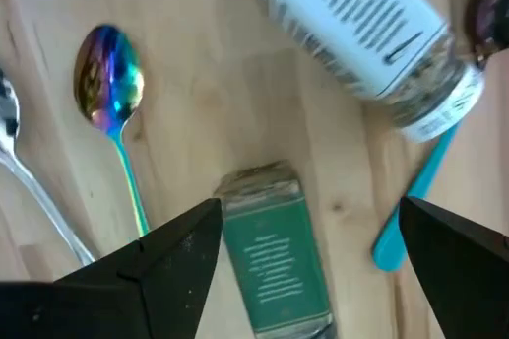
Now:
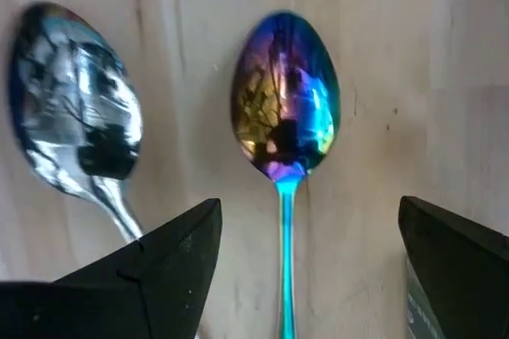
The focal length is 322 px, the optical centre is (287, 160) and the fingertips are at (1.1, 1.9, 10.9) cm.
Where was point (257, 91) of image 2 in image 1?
[95, 78]
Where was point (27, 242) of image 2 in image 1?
out of view
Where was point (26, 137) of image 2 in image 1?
out of view
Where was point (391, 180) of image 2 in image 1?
[202, 128]
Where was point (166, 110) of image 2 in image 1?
[43, 99]
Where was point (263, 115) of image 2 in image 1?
[100, 94]
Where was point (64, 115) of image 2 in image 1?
out of view
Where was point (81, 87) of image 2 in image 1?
out of view
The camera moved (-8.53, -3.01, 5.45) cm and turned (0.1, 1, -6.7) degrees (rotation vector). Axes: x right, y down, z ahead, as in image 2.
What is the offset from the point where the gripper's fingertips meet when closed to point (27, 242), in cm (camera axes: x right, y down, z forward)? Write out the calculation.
Same point in image 1: out of view, so can't triangulate
Estimated depth ~ 11.7 cm
Right of the camera ~ -9.6 cm
Down from the camera ~ 3.0 cm
From the fingertips = (right, down, depth) - fingertips = (-9.6, 3.0, 11.7) - (1.1, 1.9, 10.9) = (-10.7, 1.1, 0.8) cm
Between the fingers? no
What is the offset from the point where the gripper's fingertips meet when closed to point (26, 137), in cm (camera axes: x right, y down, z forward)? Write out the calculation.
Same point in image 1: out of view, so can't triangulate
Estimated depth ~ 9.8 cm
Right of the camera = (x - centre x) * depth / focal length = (26 - 287) * 9.8 / 322 = -7.9 cm
Down from the camera = (y - centre y) * depth / focal length = (137 - 160) * 9.8 / 322 = -0.7 cm
From the fingertips = (right, down, depth) - fingertips = (-7.9, -0.7, 9.8) - (1.1, 1.9, 10.9) = (-9.0, -2.6, -1.1) cm
Between the fingers? no
